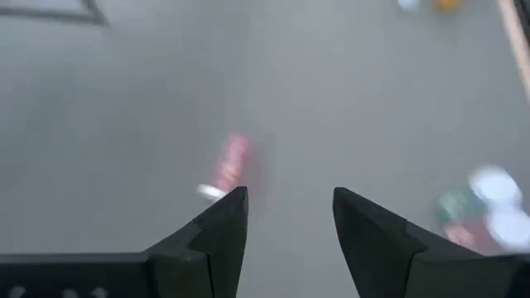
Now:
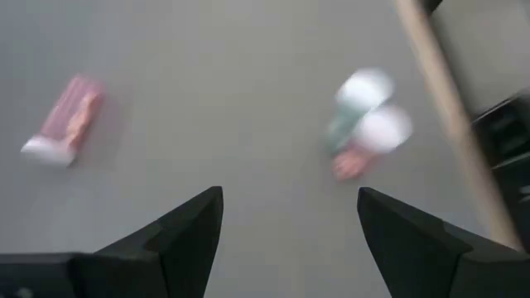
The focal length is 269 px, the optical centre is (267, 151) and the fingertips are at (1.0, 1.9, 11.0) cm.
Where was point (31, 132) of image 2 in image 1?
[201, 177]
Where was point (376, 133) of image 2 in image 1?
[503, 235]
